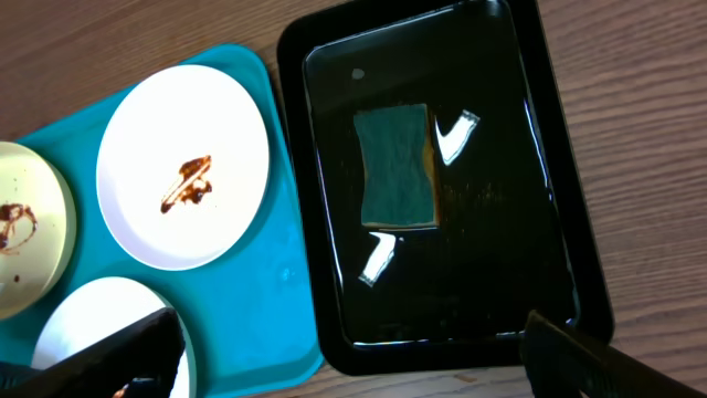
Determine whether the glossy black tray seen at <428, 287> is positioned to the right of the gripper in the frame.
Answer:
yes
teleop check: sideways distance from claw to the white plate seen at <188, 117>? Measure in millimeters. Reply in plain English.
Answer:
The TCP must translate sideways to align with the white plate seen at <188, 117>, by 157 mm left.
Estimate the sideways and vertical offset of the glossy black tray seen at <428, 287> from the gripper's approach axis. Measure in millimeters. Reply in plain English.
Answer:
The alignment correction needed for the glossy black tray seen at <428, 287> in the end effector's frame is 58 mm right and 105 mm down.
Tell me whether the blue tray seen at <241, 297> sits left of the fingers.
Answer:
yes
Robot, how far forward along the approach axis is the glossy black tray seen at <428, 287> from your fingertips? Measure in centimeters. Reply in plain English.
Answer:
The forward distance from the fingertips along the tool axis to the glossy black tray seen at <428, 287> is 14.8 cm.
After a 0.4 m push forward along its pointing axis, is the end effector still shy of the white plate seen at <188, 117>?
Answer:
no
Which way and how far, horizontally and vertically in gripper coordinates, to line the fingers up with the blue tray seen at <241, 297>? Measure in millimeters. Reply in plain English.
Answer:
In gripper coordinates, pointing the fingers straight at the blue tray seen at <241, 297> calls for a shift of 97 mm left and 140 mm down.
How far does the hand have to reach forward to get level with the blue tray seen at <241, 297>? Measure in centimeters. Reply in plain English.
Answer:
The gripper's remaining advance to be level with the blue tray seen at <241, 297> is 17.8 cm.
